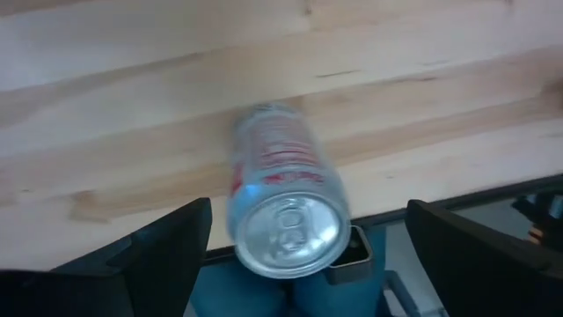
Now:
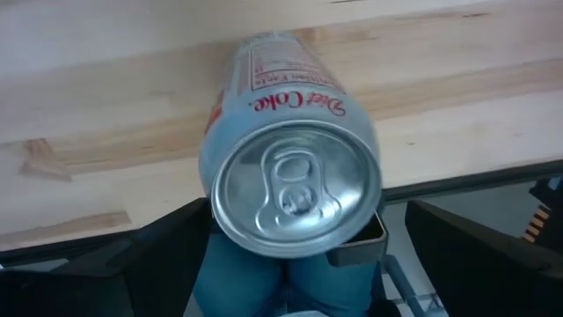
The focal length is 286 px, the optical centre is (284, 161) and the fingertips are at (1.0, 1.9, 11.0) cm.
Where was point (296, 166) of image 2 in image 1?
[292, 219]
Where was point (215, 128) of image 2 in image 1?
[238, 194]
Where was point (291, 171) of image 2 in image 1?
[289, 221]
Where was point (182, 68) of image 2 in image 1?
[201, 130]
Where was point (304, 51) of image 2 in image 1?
[295, 123]
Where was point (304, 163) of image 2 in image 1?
[298, 216]
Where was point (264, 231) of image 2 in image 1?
[272, 261]
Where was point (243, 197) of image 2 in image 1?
[257, 240]
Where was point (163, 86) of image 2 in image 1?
[185, 145]
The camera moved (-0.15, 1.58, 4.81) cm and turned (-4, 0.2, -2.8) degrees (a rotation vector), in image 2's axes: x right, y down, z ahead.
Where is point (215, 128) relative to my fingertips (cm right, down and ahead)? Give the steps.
In image 1: (238, 194)
Lens distortion: small
With the camera's turn undone = (238, 194) rotated by (4, -0.2, 2.8) degrees = (236, 172)
Parallax in y = 172 - 128 = 44 px
Pixels from centre = 172 - 161 = 11 px
Depth = (focal length * move down - pixels from centre * move ahead) / parallax = (286 * 1.58 - 11 * 4.81) / 44 = (451.88 - 52.91) / 44 = 398.97 / 44 = 9.1 cm
Right of the camera = (x - centre x) * depth / focal length = (215 - 284) * 9.1 / 286 = -2.2 cm
Down from the camera = (y - centre y) * depth / focal length = (128 - 161) * 9.1 / 286 = -1.1 cm
From the fingertips = (right, down, depth) - fingertips = (-2.2, -1.1, 9.1) - (1.0, 1.9, 11.0) = (-3.2, -3.0, -1.9) cm
Between the fingers? no
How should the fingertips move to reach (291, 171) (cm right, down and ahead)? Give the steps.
In image 1: (289, 221)
Lens distortion: small
With the camera's turn undone = (289, 221) rotated by (4, -0.2, 2.8) degrees = (286, 201)
Parallax in y = 201 - 171 = 30 px
Pixels from centre = 201 - 161 = 40 px
Depth = (focal length * move down - pixels from centre * move ahead) / parallax = (286 * 1.58 - 40 * 4.81) / 30 = (451.88 - 192.4) / 30 = 259.48 / 30 = 8.6 cm
Right of the camera = (x - centre x) * depth / focal length = (291 - 284) * 8.6 / 286 = 0.2 cm
Down from the camera = (y - centre y) * depth / focal length = (171 - 161) * 8.6 / 286 = 0.3 cm
From the fingertips = (right, down, depth) - fingertips = (0.2, 0.3, 8.6) - (1.0, 1.9, 11.0) = (-0.8, -1.6, -2.4) cm
Between the fingers? no
